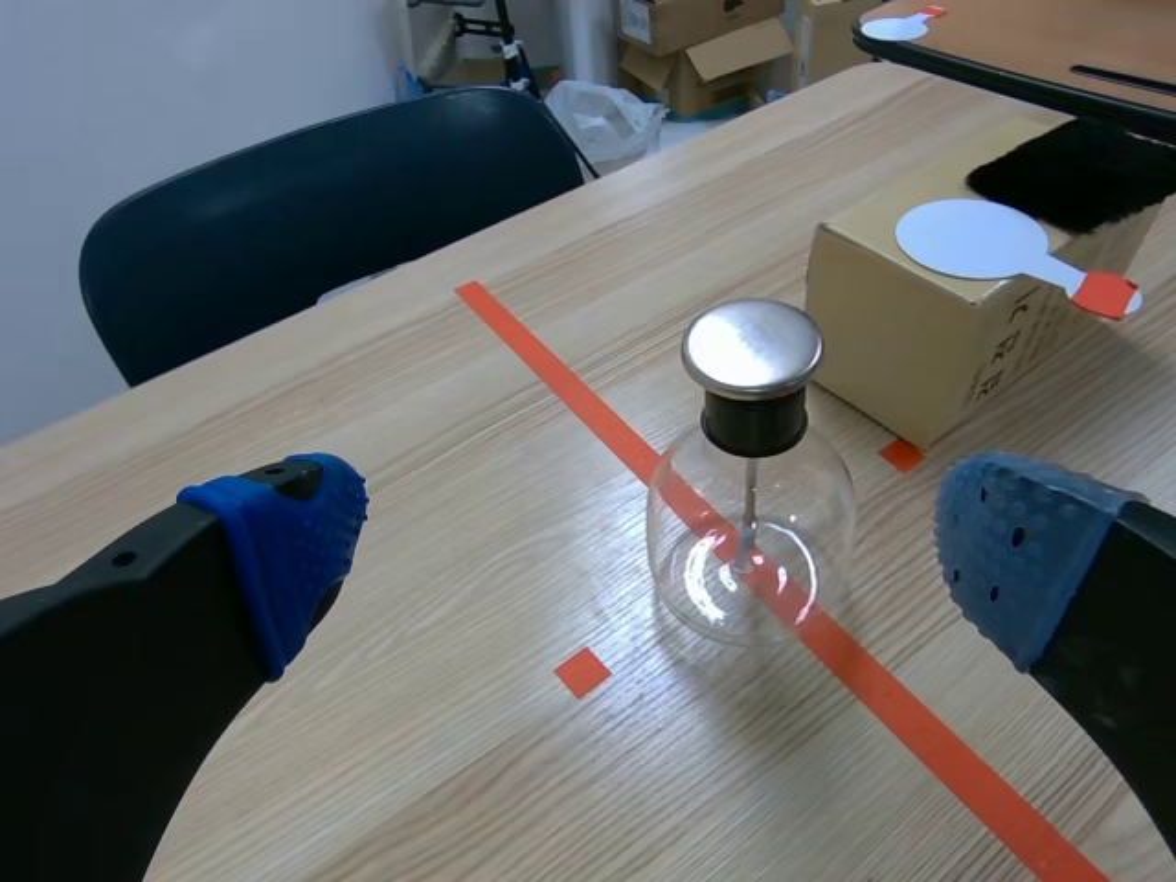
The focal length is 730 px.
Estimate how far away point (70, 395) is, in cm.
114.7
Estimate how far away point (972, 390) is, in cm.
38.5
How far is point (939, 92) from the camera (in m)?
0.663
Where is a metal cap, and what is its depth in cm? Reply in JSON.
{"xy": [748, 350], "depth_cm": 24.6}
